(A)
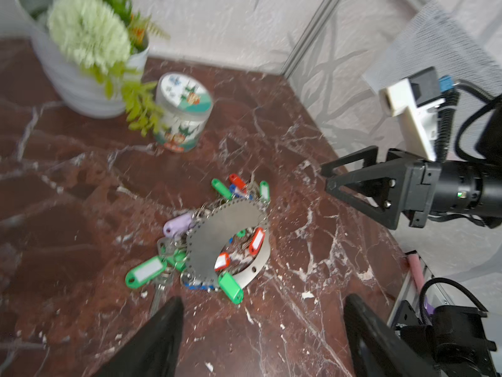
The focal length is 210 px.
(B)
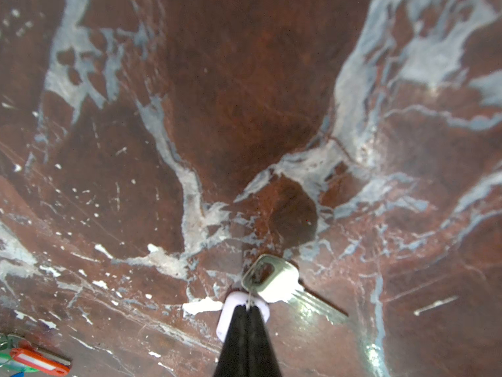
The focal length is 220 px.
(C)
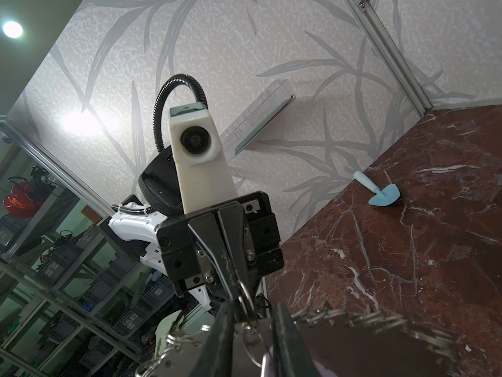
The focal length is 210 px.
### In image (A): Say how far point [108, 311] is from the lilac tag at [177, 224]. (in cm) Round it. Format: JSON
{"answer_cm": 12}

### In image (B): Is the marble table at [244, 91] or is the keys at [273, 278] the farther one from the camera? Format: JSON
{"answer": "keys"}

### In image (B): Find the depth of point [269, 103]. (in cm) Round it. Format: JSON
{"answer_cm": 7}

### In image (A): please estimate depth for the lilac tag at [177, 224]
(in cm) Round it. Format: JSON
{"answer_cm": 32}

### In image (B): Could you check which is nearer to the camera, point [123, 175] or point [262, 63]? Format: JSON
{"answer": "point [262, 63]"}

